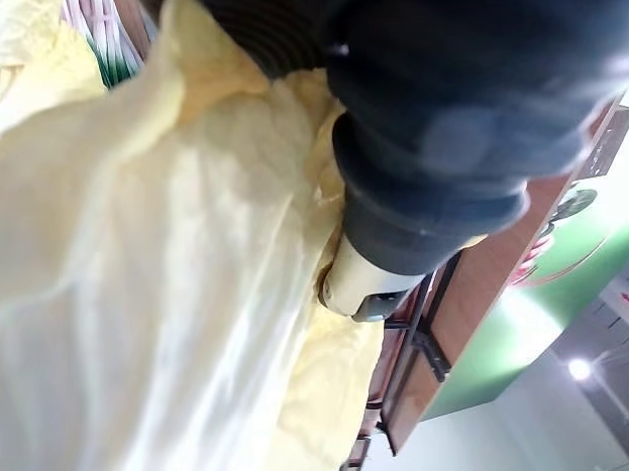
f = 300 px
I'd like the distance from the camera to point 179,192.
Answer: About 4.3 inches.
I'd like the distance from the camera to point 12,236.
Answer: About 4.1 inches.
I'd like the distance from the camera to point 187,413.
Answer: About 4.2 inches.
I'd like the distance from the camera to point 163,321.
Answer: About 4.2 inches.
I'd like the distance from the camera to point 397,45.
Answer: About 2.3 inches.
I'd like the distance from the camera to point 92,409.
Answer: About 3.9 inches.
